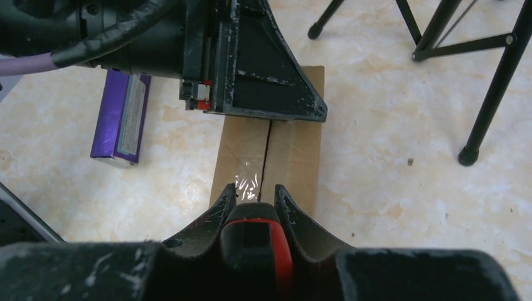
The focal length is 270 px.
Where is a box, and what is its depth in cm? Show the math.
Pixel: (268, 152)
Edges: (217, 159), (318, 169)
Size in pixels = sqrt((318 - 217)**2 + (169 - 159)**2) = 101 px
Actual size ~ 9.6 cm
Depth = focal length * actual size / size in pixels = 270 * 9.6 / 101 = 25.7 cm
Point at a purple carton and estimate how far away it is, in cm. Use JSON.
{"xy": [115, 150], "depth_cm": 37.0}
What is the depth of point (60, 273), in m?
0.03
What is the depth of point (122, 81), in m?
0.40
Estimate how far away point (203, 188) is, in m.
0.38
